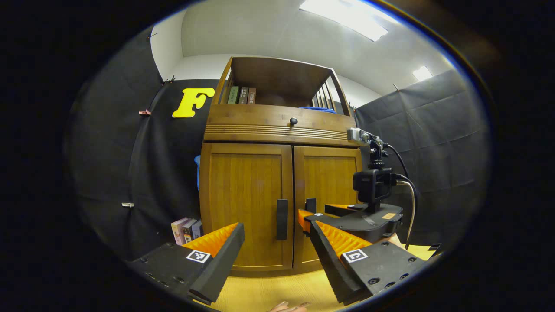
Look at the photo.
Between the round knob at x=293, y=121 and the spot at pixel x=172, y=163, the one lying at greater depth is the spot at pixel x=172, y=163.
